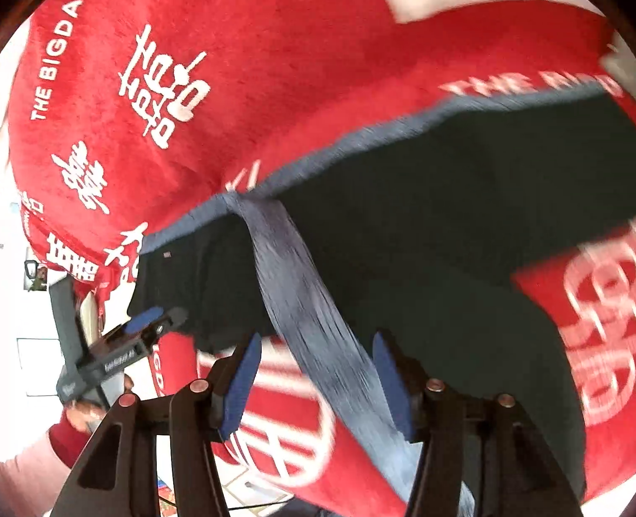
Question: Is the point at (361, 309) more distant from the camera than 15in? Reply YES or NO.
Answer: NO

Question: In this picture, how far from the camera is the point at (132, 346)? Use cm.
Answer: I'd say 16.1cm.

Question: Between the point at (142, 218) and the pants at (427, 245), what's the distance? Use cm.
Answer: About 61.9cm apart.

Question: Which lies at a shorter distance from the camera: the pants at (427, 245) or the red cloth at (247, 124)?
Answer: The pants is closer.

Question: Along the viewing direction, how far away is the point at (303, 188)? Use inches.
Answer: Maybe 9.5in.

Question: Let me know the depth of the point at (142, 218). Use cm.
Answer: Somewhere near 51.7cm.

